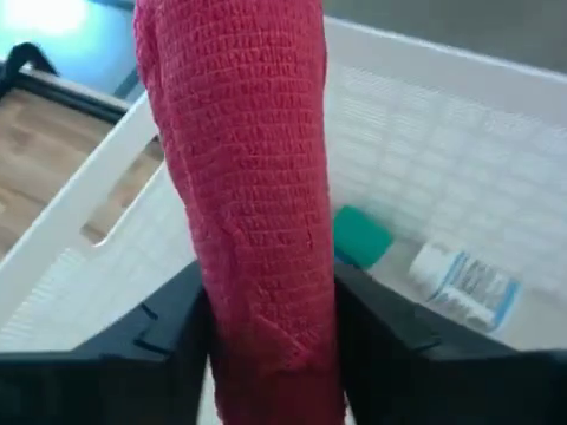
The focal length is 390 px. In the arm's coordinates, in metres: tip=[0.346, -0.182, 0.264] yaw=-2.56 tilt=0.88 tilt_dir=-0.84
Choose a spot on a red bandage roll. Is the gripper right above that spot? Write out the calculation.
Red bandage roll: at (246, 177)
Spot straight below the gripper: (276, 279)
Offset right in the image ≈ 0.000 m
Offset up in the image ≈ 0.004 m
Image right, in the arm's axes = (cos(yaw), sin(yaw)) = (cos(-2.56), sin(-2.56)) = (-0.836, -0.549)
Image up, in the arm's axes = (-sin(yaw), cos(yaw)) = (0.549, -0.836)
Move = offset right · image right + offset up · image up = 0.000 · (-0.836, -0.549) + 0.004 · (0.549, -0.836) = (0.002, -0.003) m
New position = tip + move = (0.346, -0.182) + (0.002, -0.003) = (0.348, -0.185) m
Length of the move = √(0.002² + (-0.003)²) = 0.004 m
Lined up (within 0.02 m)? 0.004 < 0.02, so yes
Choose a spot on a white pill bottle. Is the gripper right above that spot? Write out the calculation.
White pill bottle: at (462, 283)
Spot straight below the gripper: (276, 279)
Offset right in the image ≈ 0.127 m
Offset up in the image ≈ 0.061 m
Image right, in the arm's axes = (cos(yaw), sin(yaw)) = (cos(-2.56), sin(-2.56)) = (-0.836, -0.549)
Image up, in the arm's axes = (-sin(yaw), cos(yaw)) = (0.549, -0.836)
Move = offset right · image right + offset up · image up = 0.127 · (-0.836, -0.549) + 0.061 · (0.549, -0.836) = (-0.073, -0.121) m
New position = tip + move = (0.346, -0.182) + (-0.073, -0.121) = (0.273, -0.303) m
Length of the move = √((-0.073)² + (-0.121)²) = 0.141 m
Lined up (within 0.02 m)? 0.141 ≥ 0.02, so no
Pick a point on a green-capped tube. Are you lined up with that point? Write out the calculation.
Green-capped tube: at (360, 236)
Spot straight below the gripper: (276, 279)
Offset right in the image ≈ 0.055 m
Offset up in the image ≈ 0.106 m
Image right, in the arm's axes = (cos(yaw), sin(yaw)) = (cos(-2.56), sin(-2.56)) = (-0.836, -0.549)
Image up, in the arm's axes = (-sin(yaw), cos(yaw)) = (0.549, -0.836)
Move = offset right · image right + offset up · image up = 0.055 · (-0.836, -0.549) + 0.106 · (0.549, -0.836) = (0.012, -0.119) m
New position = tip + move = (0.346, -0.182) + (0.012, -0.119) = (0.358, -0.301) m
Length of the move = √(0.012² + (-0.119)²) = 0.120 m
Lined up (within 0.02 m)? 0.120 ≥ 0.02, so no
